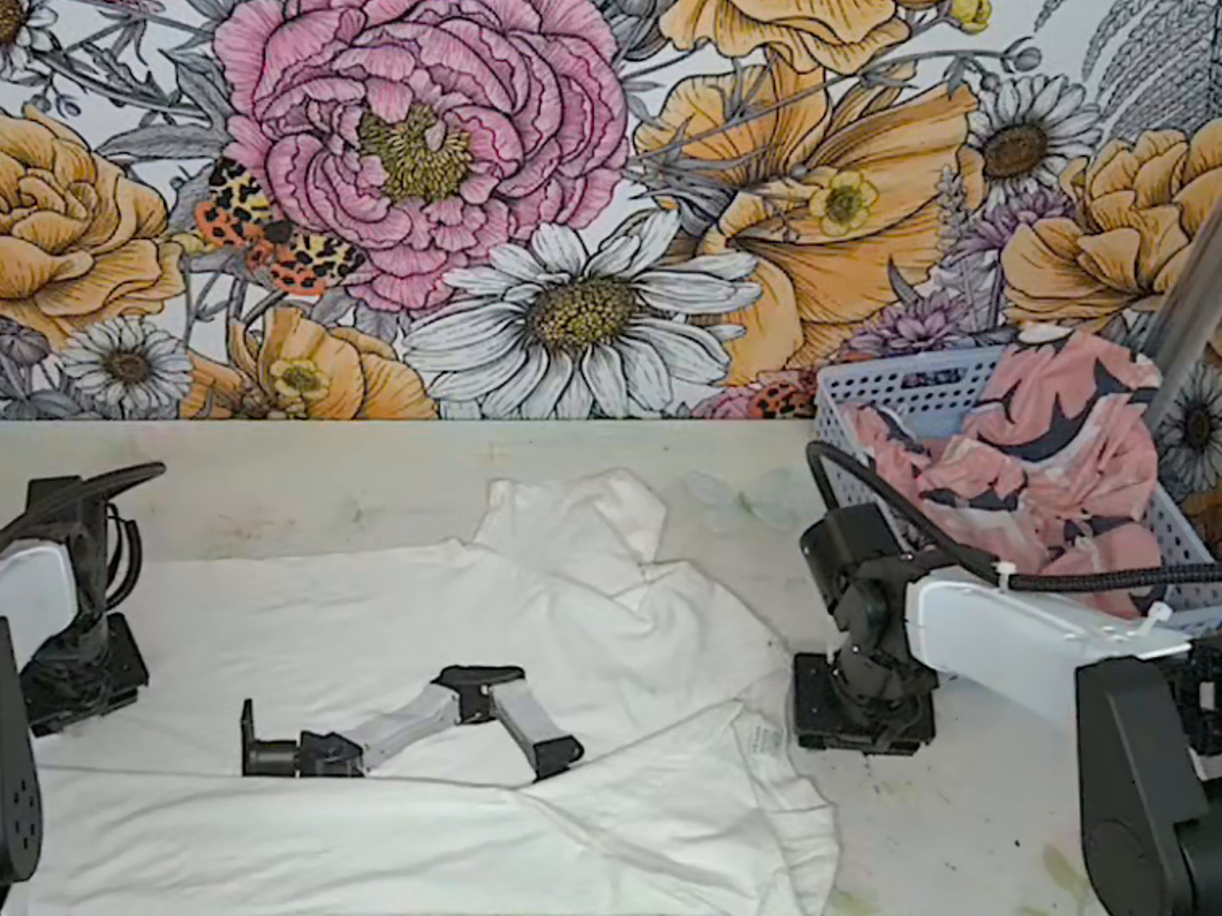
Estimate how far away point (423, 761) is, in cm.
99.8
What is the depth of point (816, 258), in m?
1.122
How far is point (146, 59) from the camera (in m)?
0.978
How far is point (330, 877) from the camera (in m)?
0.934
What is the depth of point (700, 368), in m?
1.223
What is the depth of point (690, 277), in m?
1.145
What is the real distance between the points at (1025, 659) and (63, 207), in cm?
86.4
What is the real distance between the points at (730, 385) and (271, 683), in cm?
54.9
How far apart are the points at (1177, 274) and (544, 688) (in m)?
0.706
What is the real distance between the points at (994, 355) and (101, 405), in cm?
89.9
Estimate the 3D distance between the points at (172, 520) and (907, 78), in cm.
75.3
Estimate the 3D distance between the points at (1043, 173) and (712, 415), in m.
0.376
